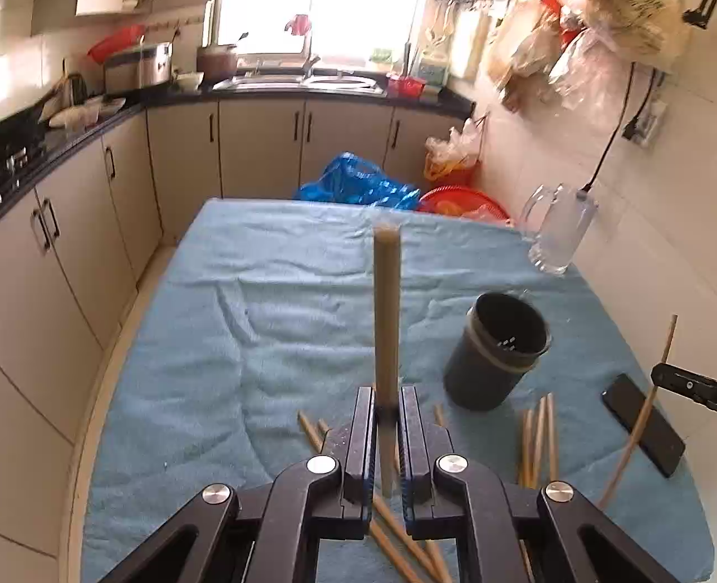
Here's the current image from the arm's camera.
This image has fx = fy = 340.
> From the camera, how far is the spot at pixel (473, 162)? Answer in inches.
47.8 inches
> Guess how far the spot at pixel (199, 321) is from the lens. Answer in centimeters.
36.8 centimeters
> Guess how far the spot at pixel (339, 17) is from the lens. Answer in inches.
56.9 inches
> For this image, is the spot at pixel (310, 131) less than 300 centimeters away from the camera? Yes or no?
yes
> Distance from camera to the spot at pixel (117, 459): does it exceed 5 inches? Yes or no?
yes
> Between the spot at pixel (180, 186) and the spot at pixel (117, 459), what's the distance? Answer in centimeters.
149.2 centimeters
